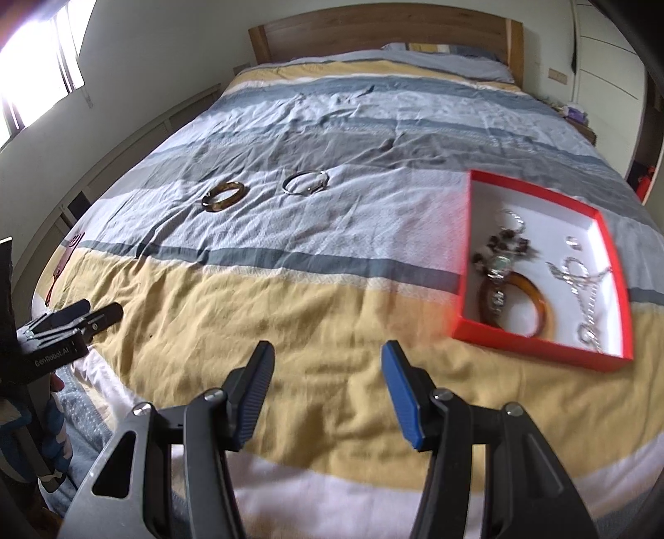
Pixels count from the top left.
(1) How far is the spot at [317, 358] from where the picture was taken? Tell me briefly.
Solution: Estimated at 19.6 centimetres.
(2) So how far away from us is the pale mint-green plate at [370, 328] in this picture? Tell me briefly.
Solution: There isn't a pale mint-green plate in this view.
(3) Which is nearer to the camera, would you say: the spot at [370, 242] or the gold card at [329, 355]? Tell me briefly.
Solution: I can't find the gold card in this picture.
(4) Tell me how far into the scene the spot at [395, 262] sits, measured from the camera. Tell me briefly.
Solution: The depth is 24.0 centimetres.
